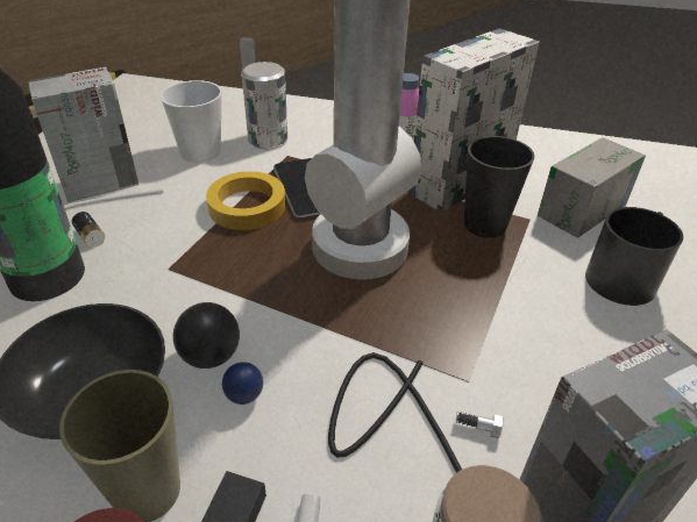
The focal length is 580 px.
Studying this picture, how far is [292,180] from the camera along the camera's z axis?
84.5cm

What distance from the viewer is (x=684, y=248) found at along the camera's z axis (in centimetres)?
76.3

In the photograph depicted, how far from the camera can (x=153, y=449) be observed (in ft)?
1.347

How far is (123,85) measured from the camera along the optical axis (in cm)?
110.2

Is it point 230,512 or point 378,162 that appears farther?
point 378,162

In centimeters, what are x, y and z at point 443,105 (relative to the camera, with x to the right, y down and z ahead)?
(11.7, -19.2, 71.7)

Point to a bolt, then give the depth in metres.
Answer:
(482, 423), 0.543 metres

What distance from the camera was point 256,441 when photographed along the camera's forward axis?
21.13 inches

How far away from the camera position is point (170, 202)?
0.813m

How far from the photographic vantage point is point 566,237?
2.539ft

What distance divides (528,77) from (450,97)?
143 millimetres

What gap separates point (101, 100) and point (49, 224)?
21.5cm

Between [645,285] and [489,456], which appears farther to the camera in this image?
[645,285]

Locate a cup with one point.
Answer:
[194, 121]

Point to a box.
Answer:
[468, 107]

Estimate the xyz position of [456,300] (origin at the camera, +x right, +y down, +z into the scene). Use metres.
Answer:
(0.124, 0.045, 0.680)

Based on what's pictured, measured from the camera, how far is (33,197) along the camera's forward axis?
0.587 metres

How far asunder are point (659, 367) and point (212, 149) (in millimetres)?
691

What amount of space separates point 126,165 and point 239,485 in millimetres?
518
